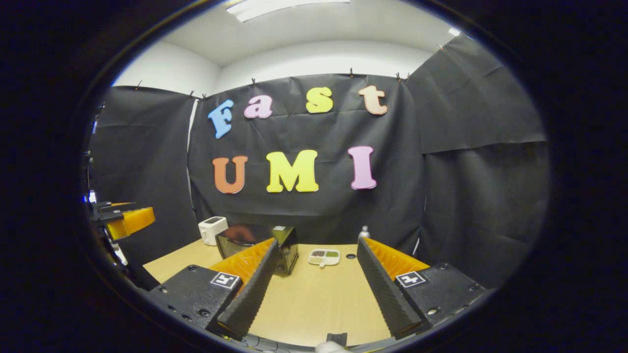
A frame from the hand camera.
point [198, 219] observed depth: 100.2cm
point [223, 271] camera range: 7.6cm
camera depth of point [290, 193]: 99.4cm
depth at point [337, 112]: 99.3cm
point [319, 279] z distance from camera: 53.2cm
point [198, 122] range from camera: 96.2cm
